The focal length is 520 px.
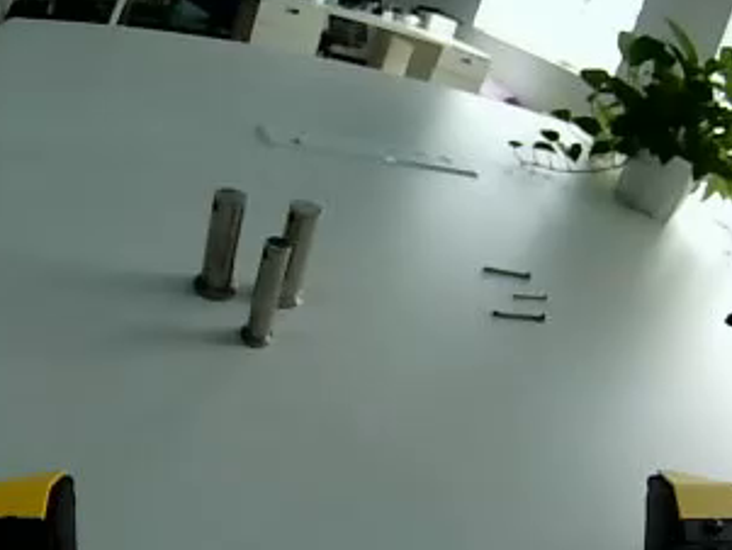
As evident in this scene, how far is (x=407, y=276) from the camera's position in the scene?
409 millimetres

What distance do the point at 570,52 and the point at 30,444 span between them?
358.8 centimetres

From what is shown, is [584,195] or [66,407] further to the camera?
[584,195]

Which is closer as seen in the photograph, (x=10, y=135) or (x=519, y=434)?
(x=519, y=434)

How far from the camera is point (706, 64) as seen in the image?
0.701 m

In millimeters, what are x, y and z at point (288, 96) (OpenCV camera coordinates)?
(-137, -317, 870)

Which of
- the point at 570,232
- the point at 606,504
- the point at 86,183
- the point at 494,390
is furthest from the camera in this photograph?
the point at 570,232

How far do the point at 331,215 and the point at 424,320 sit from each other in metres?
0.159

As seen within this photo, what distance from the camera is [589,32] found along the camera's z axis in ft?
9.437

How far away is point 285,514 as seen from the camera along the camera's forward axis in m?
0.201

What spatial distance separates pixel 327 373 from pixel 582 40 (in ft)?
11.202

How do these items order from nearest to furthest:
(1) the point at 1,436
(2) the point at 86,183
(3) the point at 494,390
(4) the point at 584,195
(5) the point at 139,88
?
1. (1) the point at 1,436
2. (3) the point at 494,390
3. (2) the point at 86,183
4. (5) the point at 139,88
5. (4) the point at 584,195

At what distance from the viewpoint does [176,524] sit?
18.0cm

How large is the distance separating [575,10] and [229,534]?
3662 mm

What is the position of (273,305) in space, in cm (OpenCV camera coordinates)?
(-5.3, 1.8, 29.3)

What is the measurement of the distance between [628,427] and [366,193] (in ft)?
1.154

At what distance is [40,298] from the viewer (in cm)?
26.4

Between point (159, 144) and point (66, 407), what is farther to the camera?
point (159, 144)

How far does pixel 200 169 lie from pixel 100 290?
9.02 inches

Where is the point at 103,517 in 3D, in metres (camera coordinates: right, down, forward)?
(-0.104, 0.098, 0.171)

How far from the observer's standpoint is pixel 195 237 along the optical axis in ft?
1.228

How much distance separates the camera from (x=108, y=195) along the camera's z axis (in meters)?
0.393

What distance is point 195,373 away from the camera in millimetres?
257
